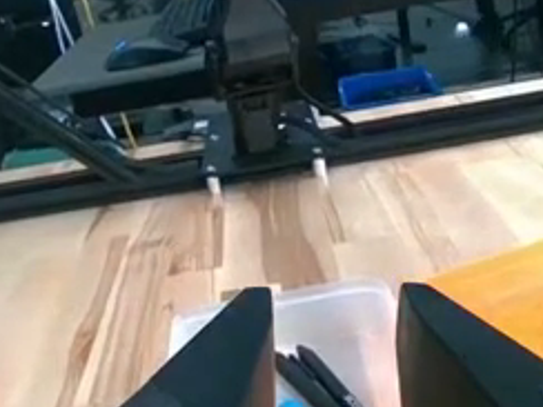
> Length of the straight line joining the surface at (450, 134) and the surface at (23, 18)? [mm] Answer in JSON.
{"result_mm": 3264}
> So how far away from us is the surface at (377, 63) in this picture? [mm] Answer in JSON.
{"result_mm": 3390}
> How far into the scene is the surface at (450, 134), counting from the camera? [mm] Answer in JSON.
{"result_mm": 743}
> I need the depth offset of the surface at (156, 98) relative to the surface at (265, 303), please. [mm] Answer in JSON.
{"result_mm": 959}
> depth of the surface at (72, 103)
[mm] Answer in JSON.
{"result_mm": 1051}
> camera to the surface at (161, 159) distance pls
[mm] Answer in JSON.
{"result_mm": 796}
